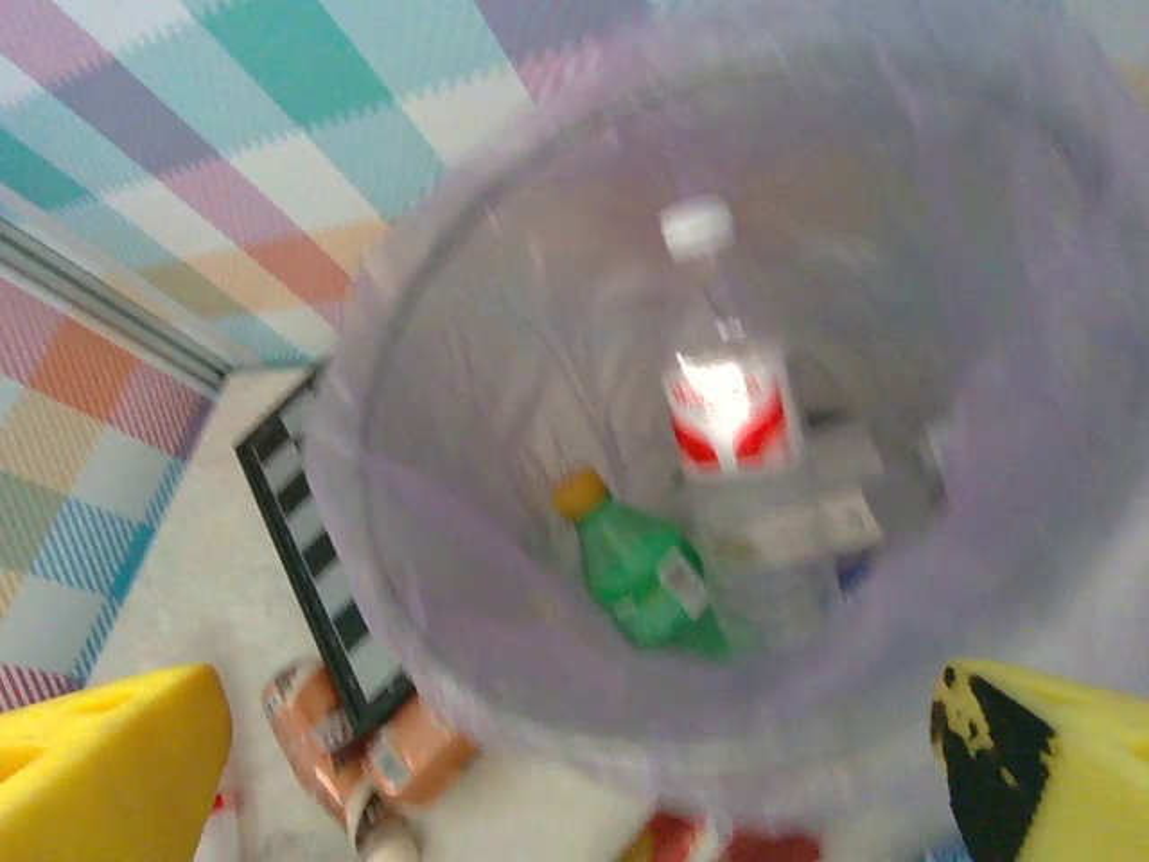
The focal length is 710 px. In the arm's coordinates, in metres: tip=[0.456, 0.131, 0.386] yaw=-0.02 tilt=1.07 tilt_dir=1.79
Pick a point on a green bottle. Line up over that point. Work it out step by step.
Green bottle: pixel (640, 566)
Where the gripper would land: (734, 774)
Offset right in the picture ~ -0.072 m
Offset up in the picture ~ 0.120 m
Picture right, in the arm's axes = (cos(yaw), sin(yaw)) = (cos(-0.02), sin(-0.02)) = (1.000, -0.020)
Picture up, in the arm's axes = (-sin(yaw), cos(yaw)) = (0.020, 1.000)
Move = offset right * picture right + offset up * picture up = -0.072 * (1.000, -0.020) + 0.120 * (0.020, 1.000) = (-0.070, 0.121) m
Target = tip + move = (0.456, 0.131) + (-0.070, 0.121) = (0.386, 0.252) m
Distance to move = sqrt((-0.070)**2 + 0.121**2) = 0.140 m
Lined up already (within 0.02 m)? 0.140 >= 0.02, so no
